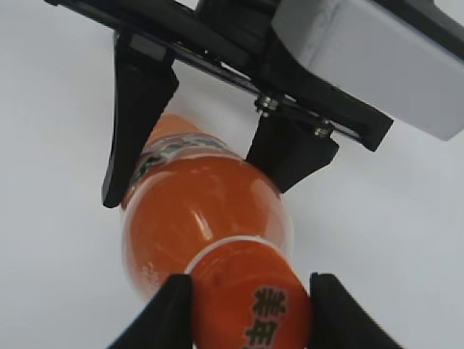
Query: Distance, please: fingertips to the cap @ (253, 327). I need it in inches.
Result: around 0.5 in
